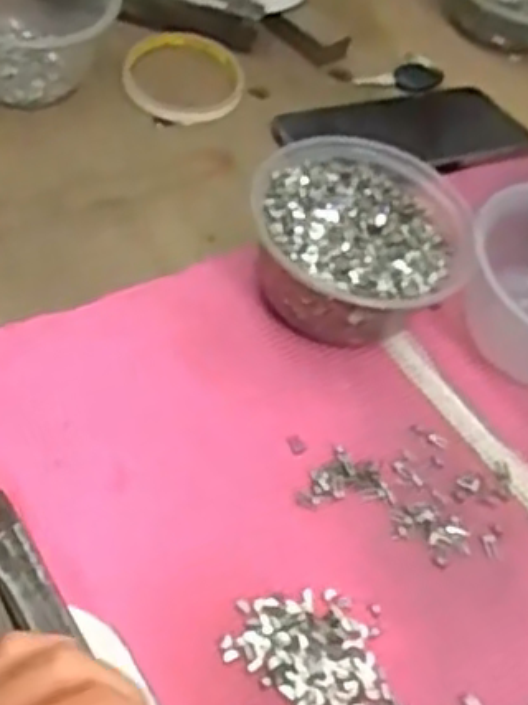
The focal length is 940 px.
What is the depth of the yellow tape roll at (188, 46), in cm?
63.6
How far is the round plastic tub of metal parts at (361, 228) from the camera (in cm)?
50.3
